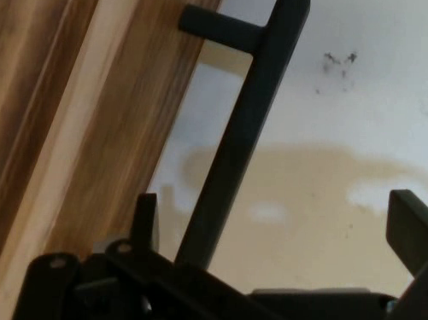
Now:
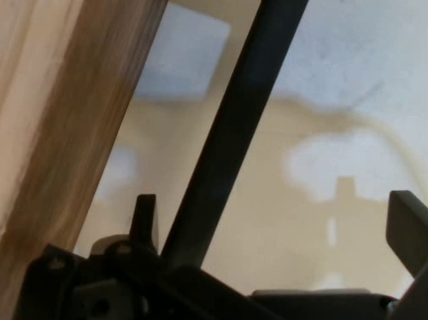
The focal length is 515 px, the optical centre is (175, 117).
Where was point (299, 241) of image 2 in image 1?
out of view
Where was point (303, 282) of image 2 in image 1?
out of view
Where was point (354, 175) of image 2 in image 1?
out of view
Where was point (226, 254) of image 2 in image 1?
out of view
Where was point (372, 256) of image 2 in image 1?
out of view
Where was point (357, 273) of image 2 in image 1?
out of view
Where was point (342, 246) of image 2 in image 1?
out of view
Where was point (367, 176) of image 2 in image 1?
out of view
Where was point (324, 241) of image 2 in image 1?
out of view
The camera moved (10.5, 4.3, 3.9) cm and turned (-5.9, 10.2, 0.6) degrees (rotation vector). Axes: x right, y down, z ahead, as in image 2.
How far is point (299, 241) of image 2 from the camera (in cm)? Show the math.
Match in image 1: out of view, so can't triangulate
Estimated depth ≈ 24.3 cm
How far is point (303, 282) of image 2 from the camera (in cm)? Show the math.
Match in image 1: out of view, so can't triangulate
Estimated depth ≈ 24.3 cm
